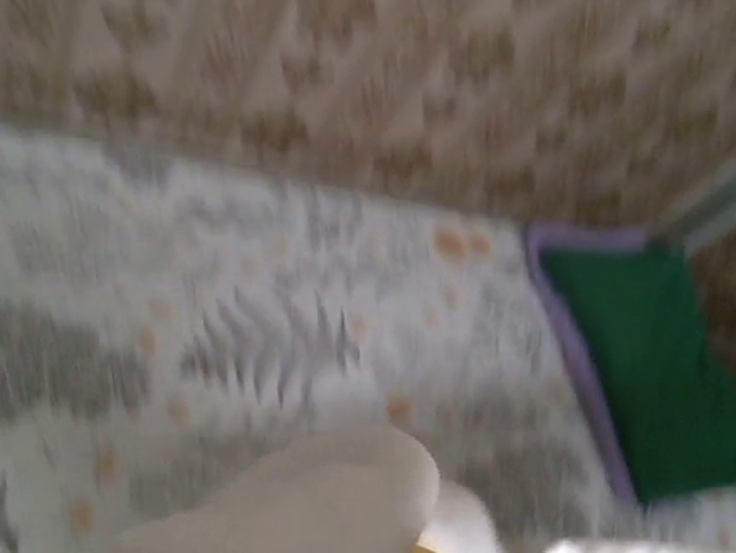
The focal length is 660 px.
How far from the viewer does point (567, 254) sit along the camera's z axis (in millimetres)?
705

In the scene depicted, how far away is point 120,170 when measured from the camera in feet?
1.764

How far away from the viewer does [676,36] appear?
612 millimetres

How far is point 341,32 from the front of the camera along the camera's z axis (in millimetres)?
540

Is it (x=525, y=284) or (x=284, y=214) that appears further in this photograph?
(x=525, y=284)

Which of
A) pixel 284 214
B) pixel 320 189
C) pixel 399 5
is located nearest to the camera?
pixel 399 5

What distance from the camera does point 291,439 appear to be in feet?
1.564

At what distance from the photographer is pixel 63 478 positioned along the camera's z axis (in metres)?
0.389

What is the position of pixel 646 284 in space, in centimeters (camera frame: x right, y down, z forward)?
(31.0, 1.0, 74.2)

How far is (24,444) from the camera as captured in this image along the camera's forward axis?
1.275 ft

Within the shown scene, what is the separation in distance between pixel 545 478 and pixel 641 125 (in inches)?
15.13

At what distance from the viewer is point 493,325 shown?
2.129ft

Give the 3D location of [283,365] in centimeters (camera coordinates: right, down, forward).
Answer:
(-6.7, 7.0, 51.0)

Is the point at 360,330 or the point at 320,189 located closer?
the point at 360,330

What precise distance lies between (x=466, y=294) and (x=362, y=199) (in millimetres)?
140

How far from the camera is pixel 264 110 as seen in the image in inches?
23.29

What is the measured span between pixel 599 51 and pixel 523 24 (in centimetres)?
8.9

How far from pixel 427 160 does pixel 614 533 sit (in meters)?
0.400

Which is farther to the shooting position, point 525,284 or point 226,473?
point 525,284

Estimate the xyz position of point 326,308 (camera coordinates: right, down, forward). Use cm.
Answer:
(-3.6, 2.8, 56.1)

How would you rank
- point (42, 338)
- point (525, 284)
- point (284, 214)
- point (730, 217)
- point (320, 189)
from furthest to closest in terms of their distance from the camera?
1. point (730, 217)
2. point (525, 284)
3. point (320, 189)
4. point (284, 214)
5. point (42, 338)

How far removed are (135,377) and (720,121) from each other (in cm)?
65.3

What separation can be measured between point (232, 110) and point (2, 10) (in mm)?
189
